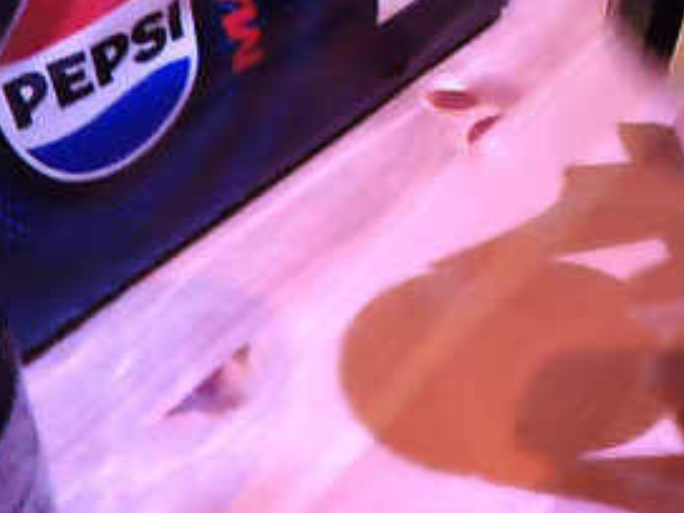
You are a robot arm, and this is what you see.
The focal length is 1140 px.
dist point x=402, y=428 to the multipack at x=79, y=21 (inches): 4.9
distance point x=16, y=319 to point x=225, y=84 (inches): 3.2
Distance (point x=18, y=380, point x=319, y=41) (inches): 6.9
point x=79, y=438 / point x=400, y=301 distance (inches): 3.7
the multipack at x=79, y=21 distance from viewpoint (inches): 10.5
